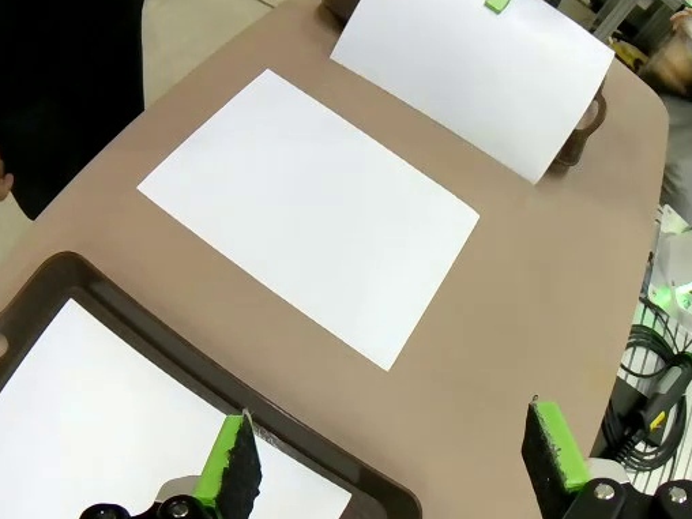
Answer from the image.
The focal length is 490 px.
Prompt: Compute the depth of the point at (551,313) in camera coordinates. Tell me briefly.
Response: About 511 mm from the camera.

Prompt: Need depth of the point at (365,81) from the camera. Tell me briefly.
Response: Close to 572 mm.

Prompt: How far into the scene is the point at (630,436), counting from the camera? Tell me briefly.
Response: Looks like 600 mm.

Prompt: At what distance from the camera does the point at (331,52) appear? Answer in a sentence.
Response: It's roughly 576 mm from the lens.

